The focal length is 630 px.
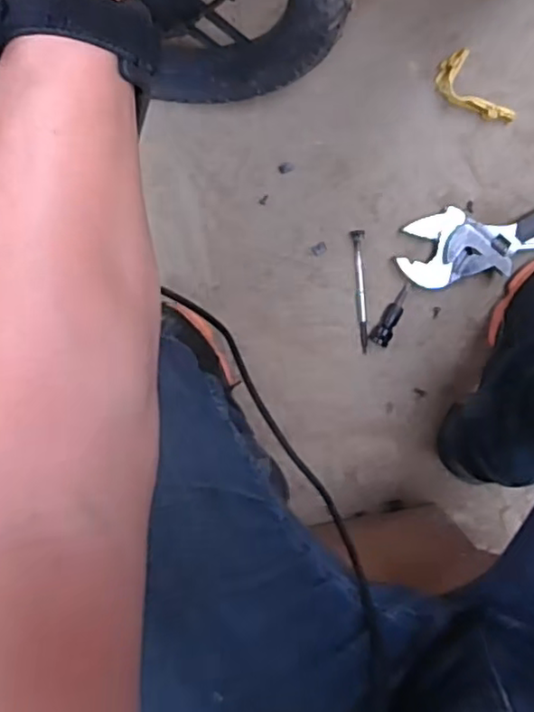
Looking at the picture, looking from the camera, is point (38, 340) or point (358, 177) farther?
point (358, 177)

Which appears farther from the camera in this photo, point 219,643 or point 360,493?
point 360,493

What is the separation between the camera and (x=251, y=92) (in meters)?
0.63

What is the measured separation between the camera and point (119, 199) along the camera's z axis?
244 mm

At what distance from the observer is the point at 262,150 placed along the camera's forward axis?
27.83 inches

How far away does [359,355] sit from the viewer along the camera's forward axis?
73.5 cm

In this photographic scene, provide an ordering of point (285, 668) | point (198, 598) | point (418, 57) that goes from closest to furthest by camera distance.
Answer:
point (198, 598), point (285, 668), point (418, 57)

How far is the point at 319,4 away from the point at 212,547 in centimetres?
41.8

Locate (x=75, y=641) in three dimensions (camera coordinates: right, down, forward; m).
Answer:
(-0.053, 0.077, 0.211)

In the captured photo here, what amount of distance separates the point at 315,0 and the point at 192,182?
11.08 inches

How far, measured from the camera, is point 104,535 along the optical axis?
0.752 ft

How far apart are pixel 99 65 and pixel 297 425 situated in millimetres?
538

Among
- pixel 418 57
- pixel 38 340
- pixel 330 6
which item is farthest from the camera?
pixel 418 57

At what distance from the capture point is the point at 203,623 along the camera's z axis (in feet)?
1.07

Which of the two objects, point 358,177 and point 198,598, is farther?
point 358,177

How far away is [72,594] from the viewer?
0.22 metres

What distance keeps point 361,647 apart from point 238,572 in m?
0.12

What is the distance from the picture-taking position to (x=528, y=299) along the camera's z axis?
26.53 inches

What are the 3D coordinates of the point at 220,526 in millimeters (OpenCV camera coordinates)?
(-19, 75, 329)

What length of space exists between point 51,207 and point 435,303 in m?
0.57

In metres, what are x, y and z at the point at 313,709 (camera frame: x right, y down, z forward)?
(0.028, 0.173, 0.372)

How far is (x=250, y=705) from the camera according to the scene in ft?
1.12

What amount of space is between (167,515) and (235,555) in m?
0.05
